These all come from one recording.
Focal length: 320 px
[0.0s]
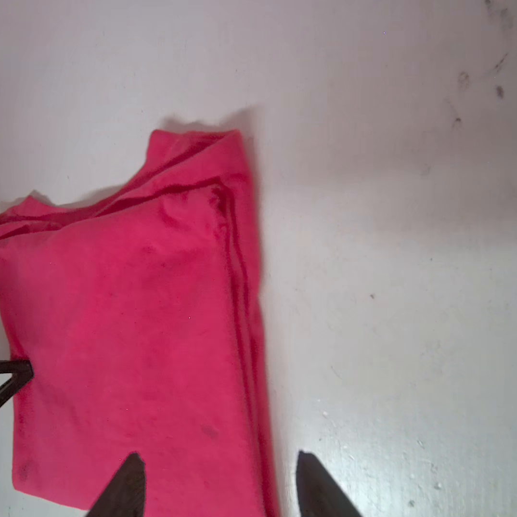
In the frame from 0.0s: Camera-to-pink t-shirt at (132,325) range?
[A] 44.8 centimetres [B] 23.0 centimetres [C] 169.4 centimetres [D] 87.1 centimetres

B

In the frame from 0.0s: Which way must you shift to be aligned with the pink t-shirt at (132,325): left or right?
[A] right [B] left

B

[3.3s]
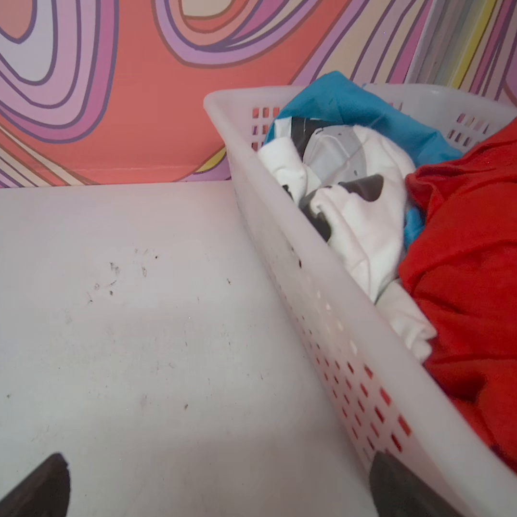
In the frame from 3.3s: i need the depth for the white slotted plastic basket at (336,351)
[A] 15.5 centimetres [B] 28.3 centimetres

A

